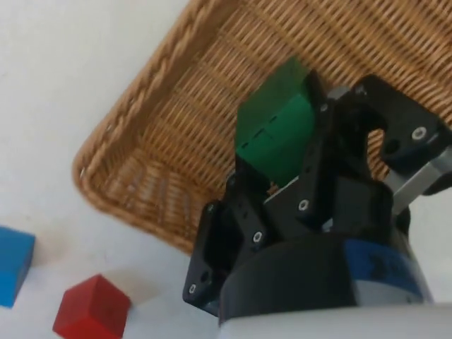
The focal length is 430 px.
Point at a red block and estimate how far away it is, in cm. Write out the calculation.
Pixel: (94, 307)
Edges: (62, 301), (127, 318)
Span in pixels = √((127 − 62)² + (318 − 301)²) = 67 px
Actual span ≈ 6.8 cm
Distance from the camera = focal length × actual span / span in pixels = 430 × 6.8 / 67 = 43.6 cm
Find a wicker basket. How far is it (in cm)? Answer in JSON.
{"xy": [157, 158], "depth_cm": 34.5}
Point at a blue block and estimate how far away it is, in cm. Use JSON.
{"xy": [16, 244], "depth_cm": 39.8}
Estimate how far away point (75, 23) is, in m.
0.30
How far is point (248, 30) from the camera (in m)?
0.29
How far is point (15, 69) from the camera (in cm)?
31.8
